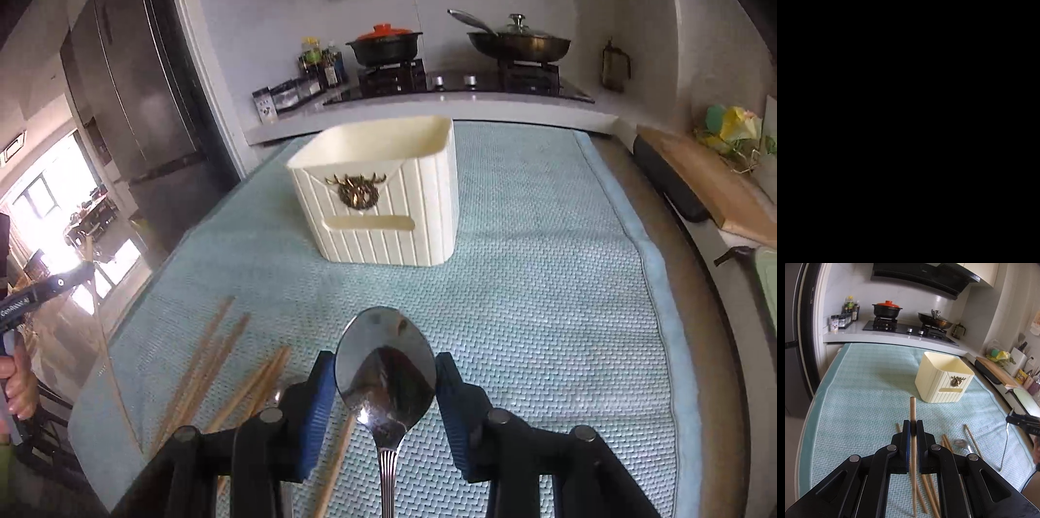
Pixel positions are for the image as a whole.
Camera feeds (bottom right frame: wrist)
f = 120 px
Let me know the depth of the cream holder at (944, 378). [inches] 13.0 inches
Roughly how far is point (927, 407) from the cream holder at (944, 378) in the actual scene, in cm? 10.9 centimeters
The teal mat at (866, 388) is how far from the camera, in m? 0.369 meters
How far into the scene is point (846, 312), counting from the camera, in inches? 30.0 inches
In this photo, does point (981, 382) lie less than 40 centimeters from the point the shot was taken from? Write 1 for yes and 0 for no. 0
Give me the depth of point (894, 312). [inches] 30.8 inches
